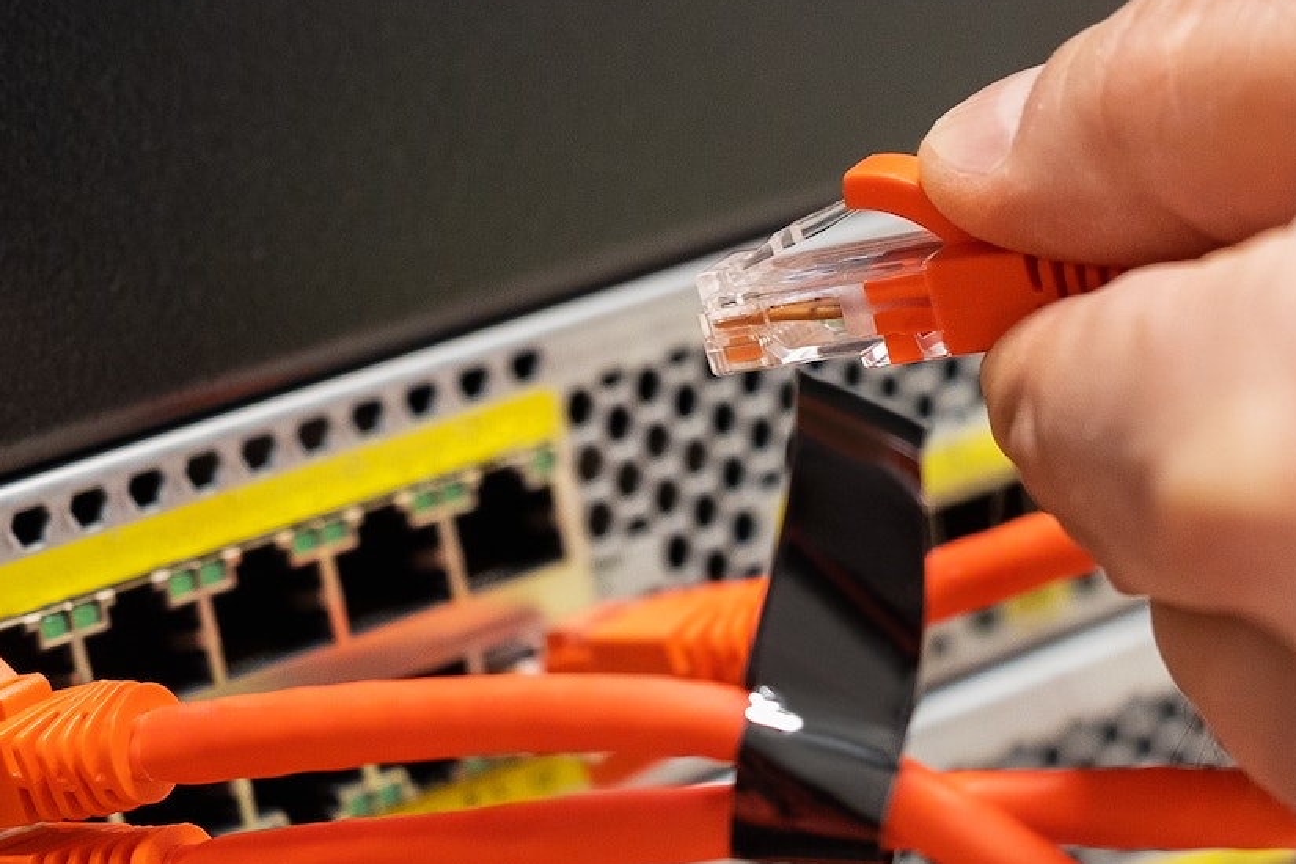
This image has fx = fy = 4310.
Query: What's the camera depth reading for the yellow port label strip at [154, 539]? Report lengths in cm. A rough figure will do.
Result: Approximately 39 centimeters.
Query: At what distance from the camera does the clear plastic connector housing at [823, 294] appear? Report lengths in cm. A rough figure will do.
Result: The clear plastic connector housing at [823, 294] sits about 35 centimeters away.
